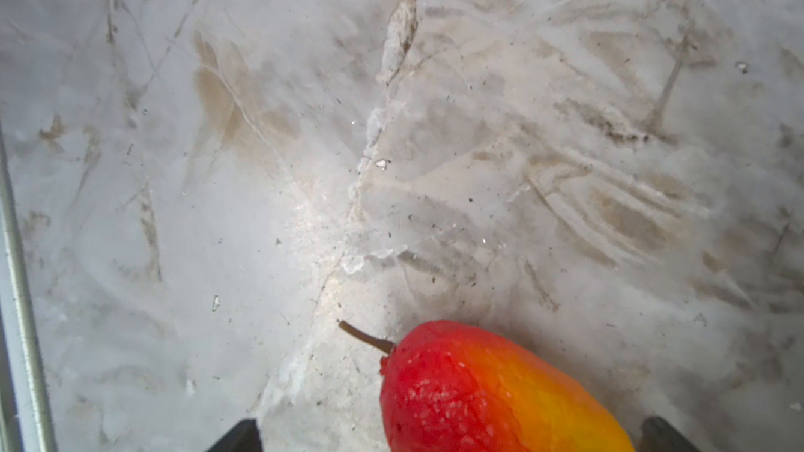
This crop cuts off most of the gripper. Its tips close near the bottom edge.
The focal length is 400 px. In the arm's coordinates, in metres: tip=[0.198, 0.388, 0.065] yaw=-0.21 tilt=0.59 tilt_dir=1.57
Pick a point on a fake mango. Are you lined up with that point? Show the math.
Fake mango: pixel (506, 442)
Going straight down, the gripper lands at: (452, 427)
Error right in the image ≈ 0.014 m
Error up in the image ≈ -0.002 m
Image right, in the arm's axes = (cos(yaw), sin(yaw)) = (cos(-0.21), sin(-0.21)) = (0.978, -0.208)
Image up, in the arm's axes = (-sin(yaw), cos(yaw)) = (0.208, 0.978)
Move = error right * image right + error up * image up = 0.014 * (0.978, -0.208) + (-0.002) * (0.208, 0.978) = (0.013, -0.005) m
New position = tip + move = (0.198, 0.388) + (0.013, -0.005) = (0.211, 0.383) m
Length of the move = sqrt(0.013^2 + (-0.005)^2) = 0.014 m
Lined up (within 0.02 m)? 0.014 < 0.02, so yes
